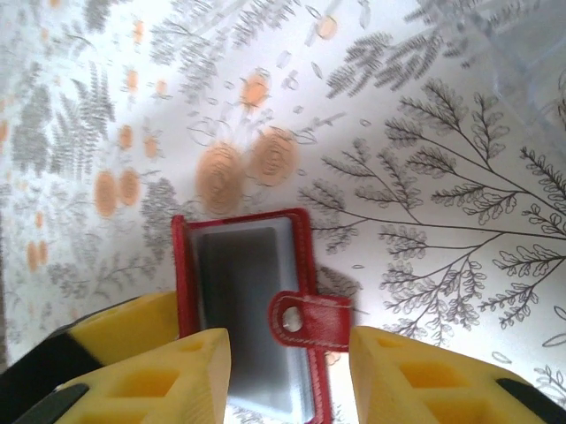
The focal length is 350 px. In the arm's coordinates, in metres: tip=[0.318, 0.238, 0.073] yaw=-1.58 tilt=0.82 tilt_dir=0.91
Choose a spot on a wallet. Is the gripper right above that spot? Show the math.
Wallet: pixel (246, 271)
Spot straight below the gripper: (385, 300)
Offset right in the image ≈ -0.064 m
Offset up in the image ≈ 0.008 m
Image right, in the arm's axes = (cos(yaw), sin(yaw)) = (cos(-1.58), sin(-1.58)) = (-0.009, -1.000)
Image up, in the arm's axes = (-sin(yaw), cos(yaw)) = (1.000, -0.009)
Move = offset right * image right + offset up * image up = -0.064 * (-0.009, -1.000) + 0.008 * (1.000, -0.009) = (0.009, 0.064) m
Target = tip + move = (0.318, 0.238) + (0.009, 0.064) = (0.327, 0.302) m
Length of the move = sqrt(0.009^2 + 0.064^2) = 0.065 m
Lined up (within 0.02 m)? 0.065 >= 0.02, so no
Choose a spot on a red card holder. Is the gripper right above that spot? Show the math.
Red card holder: pixel (323, 331)
Spot straight below the gripper: (385, 300)
Offset right in the image ≈ -0.024 m
Offset up in the image ≈ -0.014 m
Image right, in the arm's axes = (cos(yaw), sin(yaw)) = (cos(-1.58), sin(-1.58)) = (-0.009, -1.000)
Image up, in the arm's axes = (-sin(yaw), cos(yaw)) = (1.000, -0.009)
Move = offset right * image right + offset up * image up = -0.024 * (-0.009, -1.000) + (-0.014) * (1.000, -0.009) = (-0.014, 0.024) m
Target = tip + move = (0.318, 0.238) + (-0.014, 0.024) = (0.304, 0.262) m
Length of the move = sqrt((-0.014)^2 + 0.024^2) = 0.028 m
Lined up (within 0.02 m)? 0.028 >= 0.02, so no
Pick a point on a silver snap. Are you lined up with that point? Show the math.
Silver snap: pixel (292, 317)
Spot straight below the gripper: (385, 300)
Offset right in the image ≈ -0.036 m
Offset up in the image ≈ -0.009 m
Image right, in the arm's axes = (cos(yaw), sin(yaw)) = (cos(-1.58), sin(-1.58)) = (-0.009, -1.000)
Image up, in the arm's axes = (-sin(yaw), cos(yaw)) = (1.000, -0.009)
Move = offset right * image right + offset up * image up = -0.036 * (-0.009, -1.000) + (-0.009) * (1.000, -0.009) = (-0.009, 0.036) m
Target = tip + move = (0.318, 0.238) + (-0.009, 0.036) = (0.309, 0.274) m
Length of the move = sqrt((-0.009)^2 + 0.036^2) = 0.037 m
Lined up (within 0.02 m)? 0.037 >= 0.02, so no
